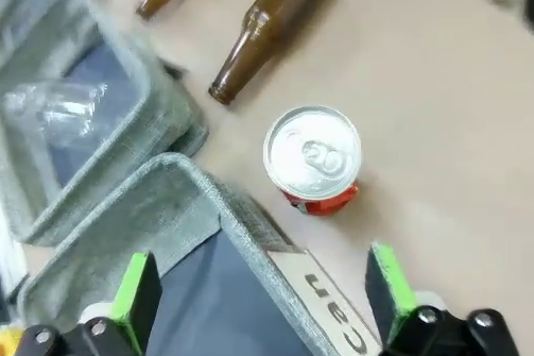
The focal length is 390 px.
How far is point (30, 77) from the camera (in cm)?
49.4
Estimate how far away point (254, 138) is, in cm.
36.4
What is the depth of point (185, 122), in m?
0.356
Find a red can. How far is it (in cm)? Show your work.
Position in the image: (312, 158)
Opposite edges: (263, 160), (361, 160)
Span in pixels = 361 − 263 = 98 px
True span ≈ 5.3 cm
Distance = focal length × true span / span in pixels = 390 × 5.3 / 98 = 21.1 cm
